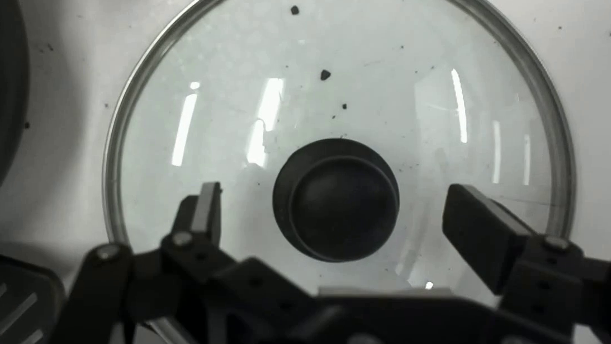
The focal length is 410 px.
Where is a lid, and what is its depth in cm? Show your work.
Pixel: (339, 86)
Endpoints: (116, 112), (568, 133)
Apparent span = √((568 − 116)² + (133 − 112)²) = 452 px
Real span ≈ 24.4 cm
Depth = focal length × real span ÷ apparent span = 410 × 24.4 ÷ 452 = 22.1 cm
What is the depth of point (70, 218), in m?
0.246
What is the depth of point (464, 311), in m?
0.092
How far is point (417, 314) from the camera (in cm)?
9.1
